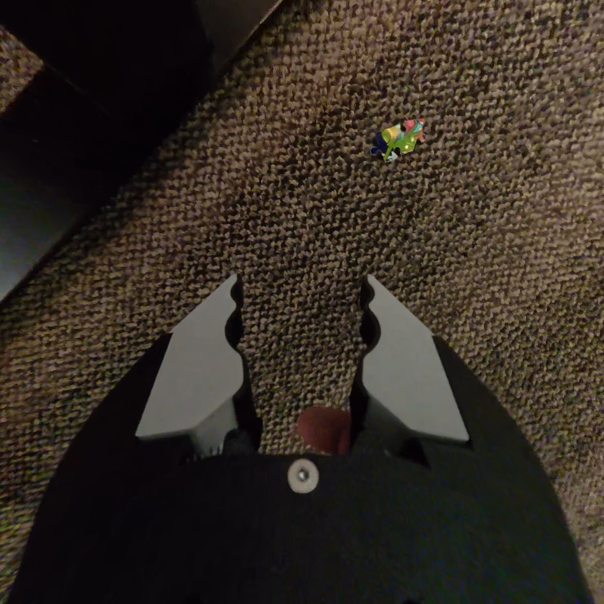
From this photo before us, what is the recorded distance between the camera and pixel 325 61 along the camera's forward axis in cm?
19.1

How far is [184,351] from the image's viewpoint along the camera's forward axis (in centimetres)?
8.2

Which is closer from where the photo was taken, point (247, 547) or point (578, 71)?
point (247, 547)

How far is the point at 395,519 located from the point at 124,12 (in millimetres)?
217

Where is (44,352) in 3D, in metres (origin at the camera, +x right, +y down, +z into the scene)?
(-0.214, 0.042, 0.210)

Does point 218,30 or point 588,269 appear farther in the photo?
point 588,269

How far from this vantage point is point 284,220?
20.5cm

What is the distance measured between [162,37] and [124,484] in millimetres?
210

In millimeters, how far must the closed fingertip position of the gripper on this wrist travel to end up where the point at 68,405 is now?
234

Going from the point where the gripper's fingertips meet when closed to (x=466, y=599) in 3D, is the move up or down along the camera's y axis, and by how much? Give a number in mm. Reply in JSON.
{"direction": "down", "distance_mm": 58}

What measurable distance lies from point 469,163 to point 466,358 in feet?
0.545

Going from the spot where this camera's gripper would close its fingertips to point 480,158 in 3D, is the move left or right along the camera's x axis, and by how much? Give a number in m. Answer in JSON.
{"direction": "right", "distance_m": 0.144}

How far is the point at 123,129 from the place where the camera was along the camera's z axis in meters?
0.170

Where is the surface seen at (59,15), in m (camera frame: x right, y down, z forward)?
(-0.102, -0.121, 0.106)

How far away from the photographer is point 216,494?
0.047 m

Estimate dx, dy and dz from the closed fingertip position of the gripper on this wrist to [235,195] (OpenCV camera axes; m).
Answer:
(-0.053, -0.070, 0.048)

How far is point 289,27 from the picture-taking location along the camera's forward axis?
18.6 cm

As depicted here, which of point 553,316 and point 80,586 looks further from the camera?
point 553,316

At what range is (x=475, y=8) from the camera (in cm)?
19.1

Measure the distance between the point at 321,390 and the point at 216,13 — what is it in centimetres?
27.8

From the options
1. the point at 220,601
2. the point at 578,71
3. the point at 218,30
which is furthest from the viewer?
the point at 578,71

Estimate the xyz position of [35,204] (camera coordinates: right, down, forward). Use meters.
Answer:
(-0.181, -0.066, 0.172)

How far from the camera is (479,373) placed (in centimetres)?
23.2

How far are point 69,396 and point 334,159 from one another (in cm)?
29.6

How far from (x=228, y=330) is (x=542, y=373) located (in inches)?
11.46

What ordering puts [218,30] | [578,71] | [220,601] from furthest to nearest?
[578,71]
[218,30]
[220,601]

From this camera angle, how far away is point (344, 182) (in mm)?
203
